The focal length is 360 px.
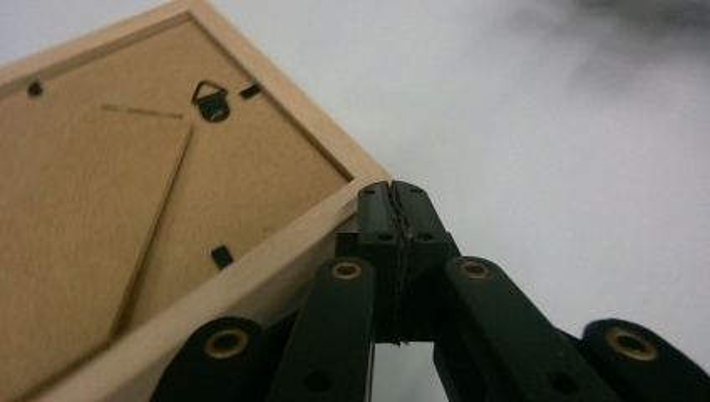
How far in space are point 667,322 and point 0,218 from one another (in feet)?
0.682

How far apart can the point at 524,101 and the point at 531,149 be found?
29 millimetres

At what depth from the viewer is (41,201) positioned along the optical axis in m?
0.105

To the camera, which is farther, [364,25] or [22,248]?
[364,25]

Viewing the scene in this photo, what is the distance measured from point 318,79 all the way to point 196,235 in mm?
97

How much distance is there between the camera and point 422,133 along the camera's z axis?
0.156 metres

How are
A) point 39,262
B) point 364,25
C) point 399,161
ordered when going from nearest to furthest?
point 39,262, point 399,161, point 364,25

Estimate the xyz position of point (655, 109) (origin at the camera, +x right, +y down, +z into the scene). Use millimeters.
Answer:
(141, -43, 169)

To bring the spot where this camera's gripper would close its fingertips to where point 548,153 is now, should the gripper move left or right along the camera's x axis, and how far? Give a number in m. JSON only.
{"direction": "right", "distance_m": 0.072}

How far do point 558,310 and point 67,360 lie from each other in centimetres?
13.9

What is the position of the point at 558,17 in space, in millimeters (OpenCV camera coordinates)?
(114, -103, 202)

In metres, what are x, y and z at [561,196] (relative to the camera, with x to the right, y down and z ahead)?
(0.082, -0.002, 0.143)

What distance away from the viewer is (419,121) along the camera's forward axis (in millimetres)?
159

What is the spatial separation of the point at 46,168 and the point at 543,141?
18.6 cm

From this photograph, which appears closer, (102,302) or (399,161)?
(102,302)

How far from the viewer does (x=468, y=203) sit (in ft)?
0.459

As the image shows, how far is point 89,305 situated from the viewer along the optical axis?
10.5cm

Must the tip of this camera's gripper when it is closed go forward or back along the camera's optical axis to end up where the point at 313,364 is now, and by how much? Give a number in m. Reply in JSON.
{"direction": "back", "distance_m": 0.062}

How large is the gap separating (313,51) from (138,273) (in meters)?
0.130

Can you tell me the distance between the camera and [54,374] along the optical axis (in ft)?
0.270

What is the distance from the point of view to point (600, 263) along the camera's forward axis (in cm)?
12.9

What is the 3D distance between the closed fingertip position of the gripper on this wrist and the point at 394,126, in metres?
0.058

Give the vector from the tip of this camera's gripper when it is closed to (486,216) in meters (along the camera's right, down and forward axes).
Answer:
(0.040, 0.004, 0.026)

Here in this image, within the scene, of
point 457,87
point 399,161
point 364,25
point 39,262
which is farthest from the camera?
point 364,25

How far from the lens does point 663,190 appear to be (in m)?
0.146

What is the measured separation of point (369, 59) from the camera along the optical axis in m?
0.178

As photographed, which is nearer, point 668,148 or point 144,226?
point 144,226
